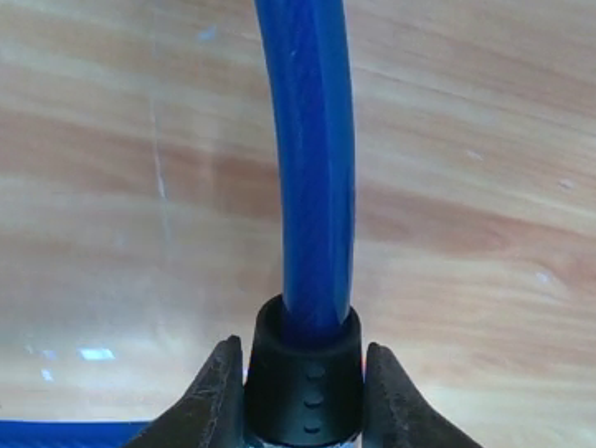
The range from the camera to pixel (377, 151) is 15.1 cm.
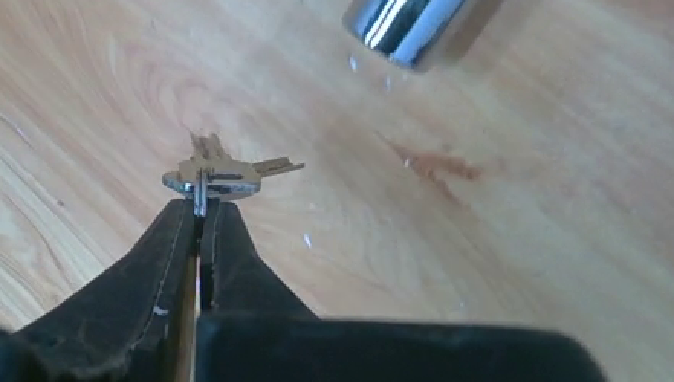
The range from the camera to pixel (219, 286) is 9.3 cm.
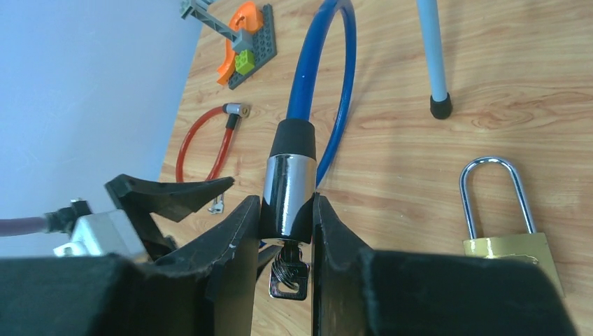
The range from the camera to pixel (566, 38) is 25.0 cm.
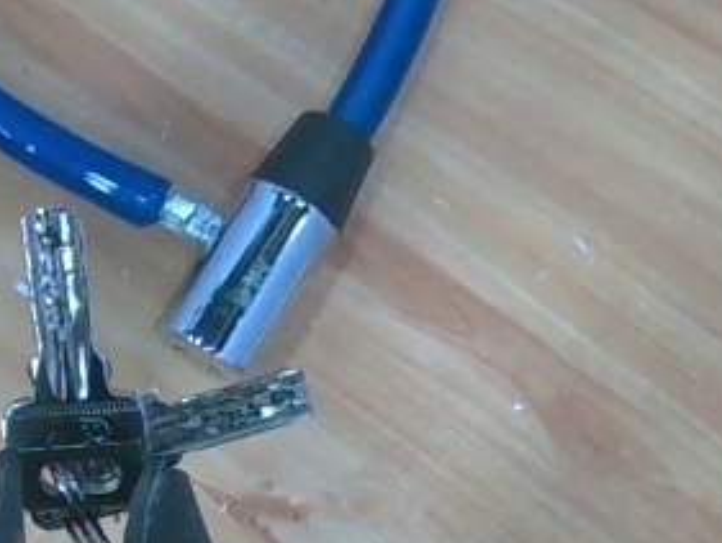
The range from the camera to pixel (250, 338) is 23.6 cm.
